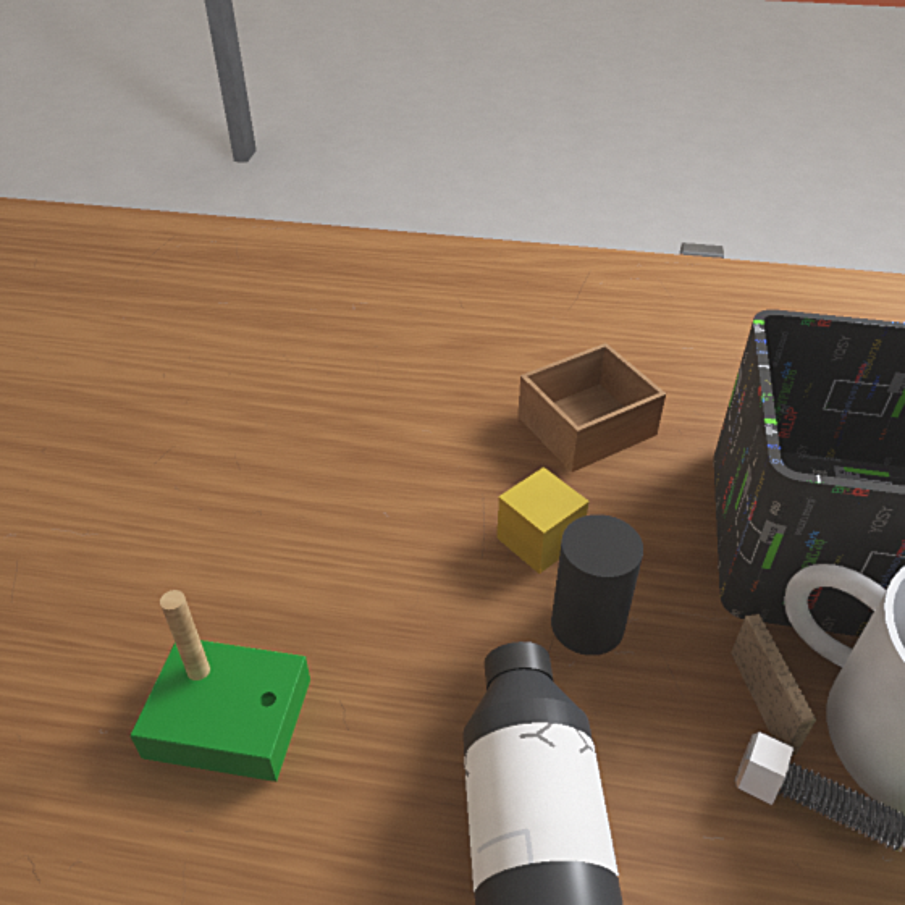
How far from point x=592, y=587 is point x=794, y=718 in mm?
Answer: 101
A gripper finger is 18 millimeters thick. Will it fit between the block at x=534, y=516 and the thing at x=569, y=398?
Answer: Yes.
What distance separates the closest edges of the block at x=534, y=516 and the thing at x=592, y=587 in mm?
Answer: 20
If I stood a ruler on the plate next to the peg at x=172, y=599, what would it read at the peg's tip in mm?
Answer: 54
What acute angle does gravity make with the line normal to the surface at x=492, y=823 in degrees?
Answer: 46
